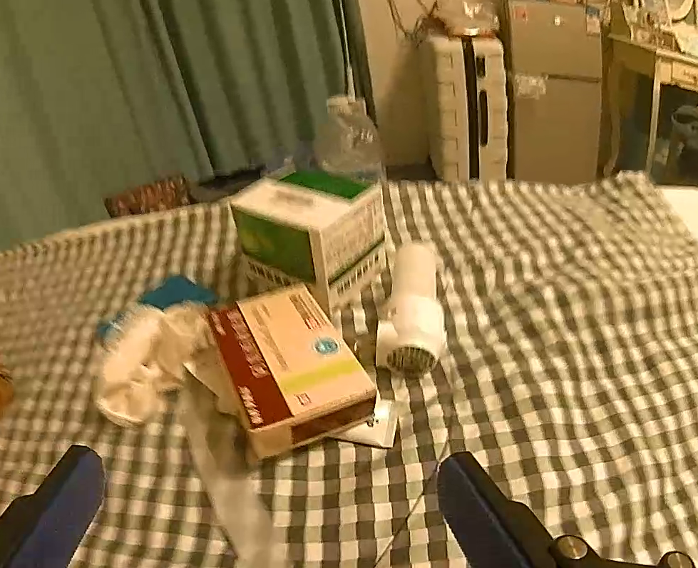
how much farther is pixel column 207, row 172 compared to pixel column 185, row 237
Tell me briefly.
1.608 meters more distance.
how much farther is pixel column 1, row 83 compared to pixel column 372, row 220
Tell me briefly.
0.481 meters more distance.
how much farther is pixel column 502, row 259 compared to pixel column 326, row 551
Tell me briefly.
0.160 meters more distance.
